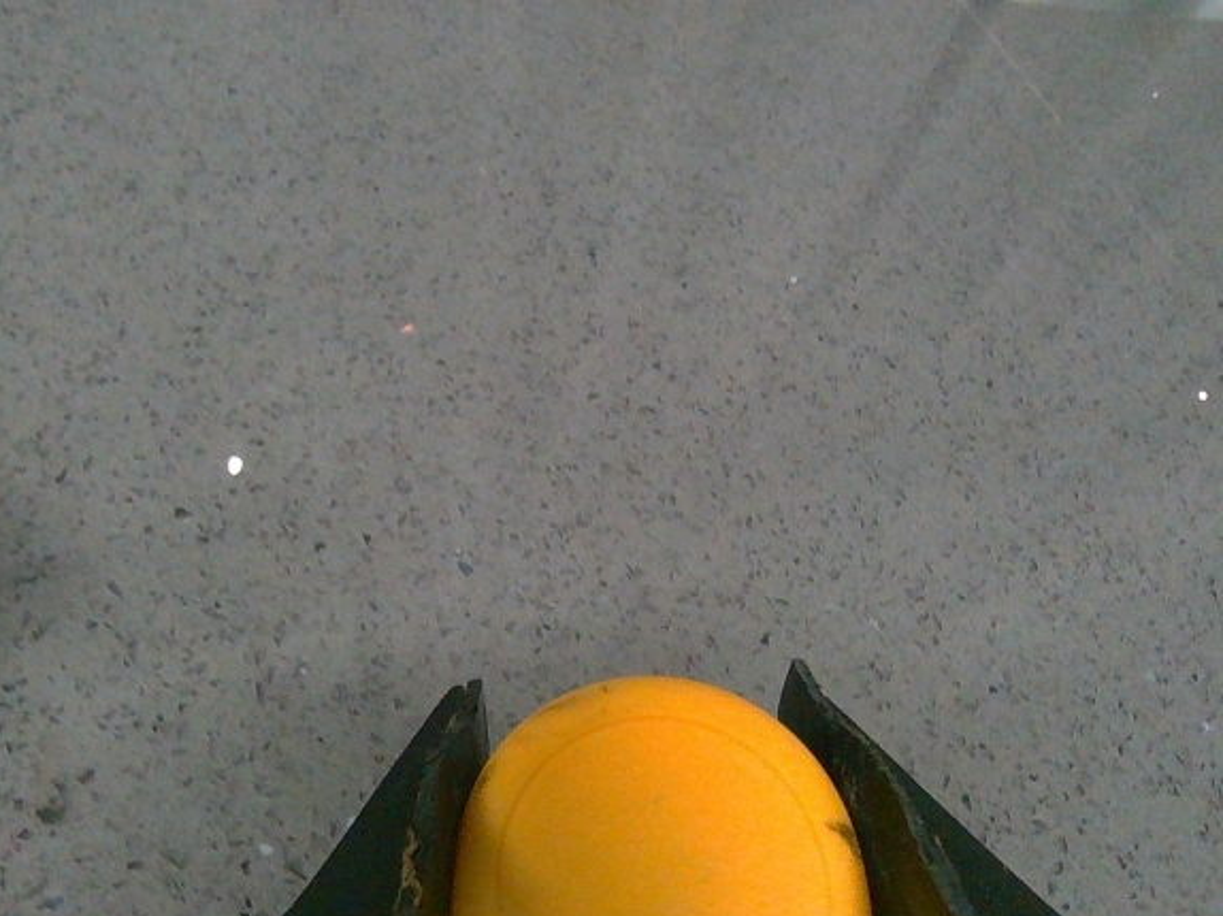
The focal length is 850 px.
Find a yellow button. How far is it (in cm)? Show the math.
Location: (661, 868)
Edge pixels: (461, 849), (857, 849)
Span in the image = 857 − 461 = 396 px
True span ≈ 3.5 cm
Depth = focal length × true span ÷ span in the image = 850 × 3.5 ÷ 396 = 7.5 cm
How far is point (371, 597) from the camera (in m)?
0.18
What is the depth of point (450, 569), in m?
0.19
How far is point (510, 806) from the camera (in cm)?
7.8
